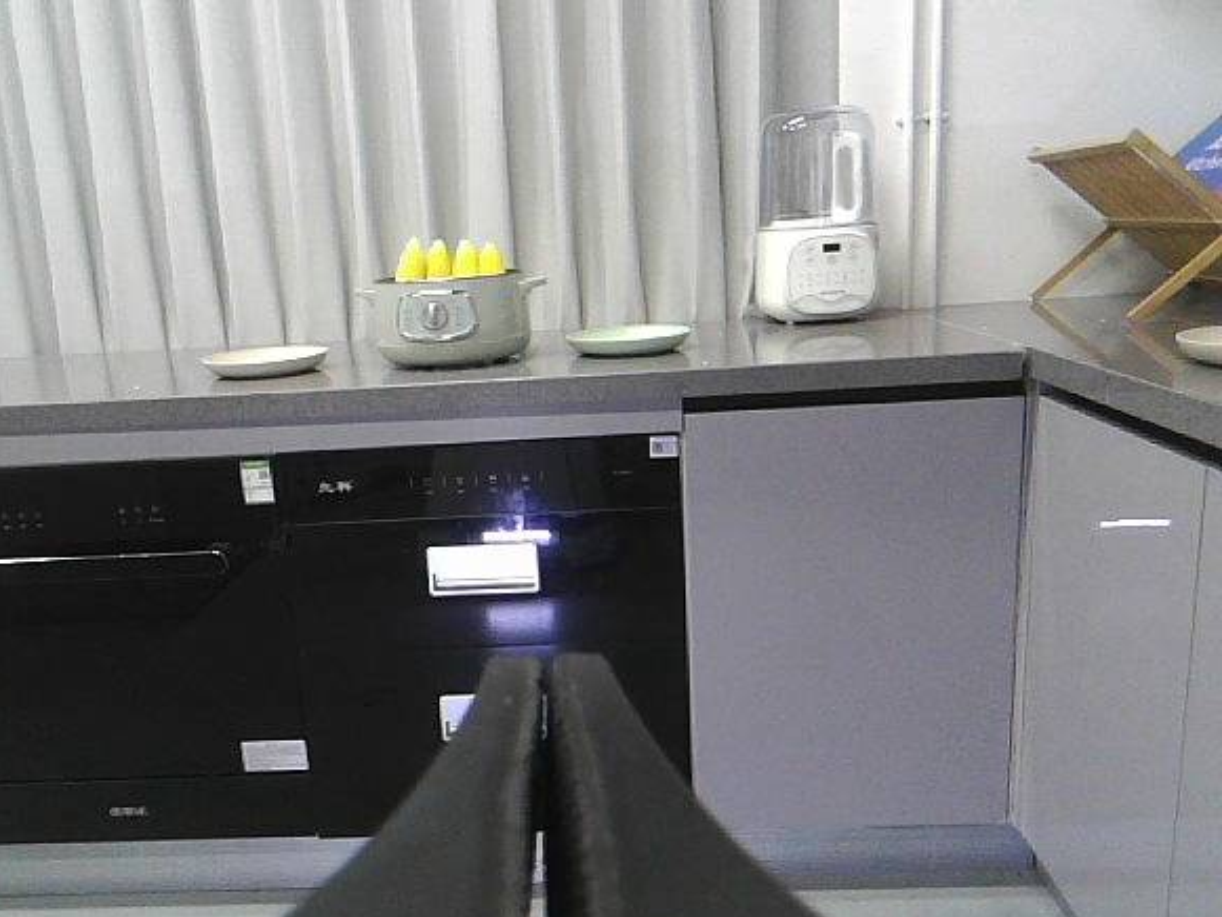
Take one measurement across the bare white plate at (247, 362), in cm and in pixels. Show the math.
Real span ≈ 17.4 cm
Endpoints: (207, 365), (322, 358)
Span in pixels = √((322 - 207)² + (365 - 358)²) = 115 px
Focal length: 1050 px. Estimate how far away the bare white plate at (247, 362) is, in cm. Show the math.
Depth = focal length · real span / span in pixels = 1050 · 17.4 / 115 = 158.9 cm
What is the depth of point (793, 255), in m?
1.78
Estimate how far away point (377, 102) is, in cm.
197.1
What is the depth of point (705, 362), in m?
1.47
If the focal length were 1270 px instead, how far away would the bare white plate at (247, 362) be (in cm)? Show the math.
Depth = focal length · real span / span in pixels = 1270 · 17.4 / 115 = 192.2 cm
